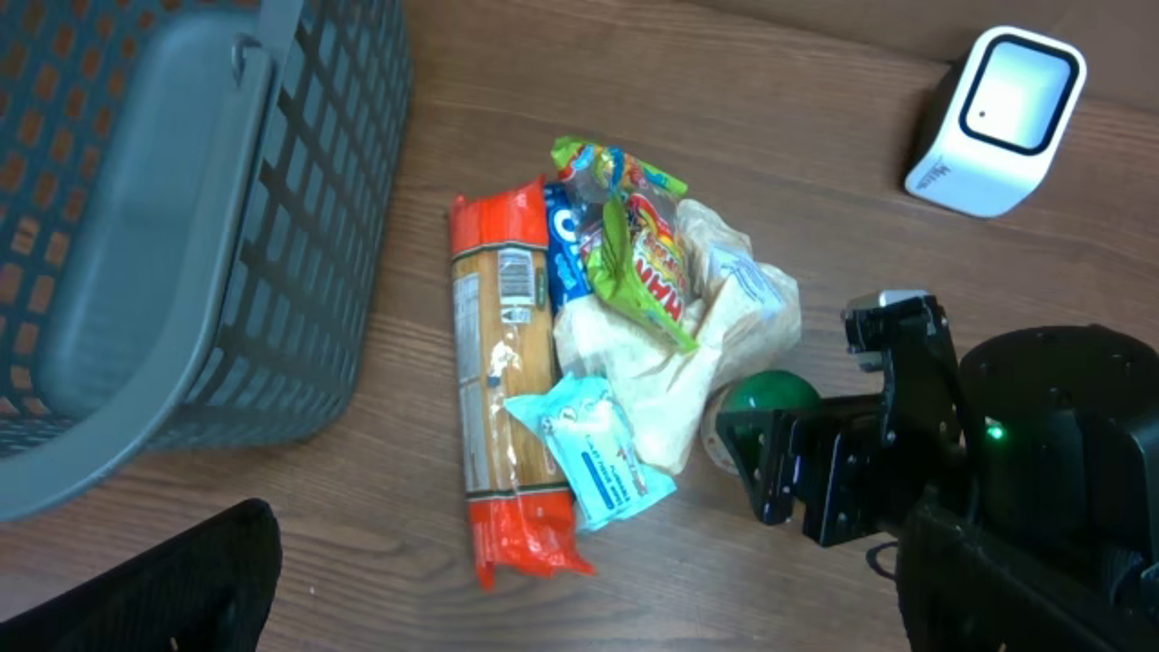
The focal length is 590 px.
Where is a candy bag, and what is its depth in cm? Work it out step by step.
Position in the image: (622, 191)
Endpoints: (612, 149), (667, 335)
Apparent size = sqrt((667 - 612)^2 + (335 - 149)^2) = 194 px
True size ≈ 14.0 cm
Distance from the camera = focal length * true size / apparent size = 590 * 14.0 / 194 = 42.6 cm
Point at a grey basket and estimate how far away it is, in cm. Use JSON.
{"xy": [243, 100], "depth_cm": 21.5}
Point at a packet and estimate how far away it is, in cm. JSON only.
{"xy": [576, 419], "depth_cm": 39.3}
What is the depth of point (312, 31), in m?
0.28
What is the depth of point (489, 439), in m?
0.41
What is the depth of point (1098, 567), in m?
0.20
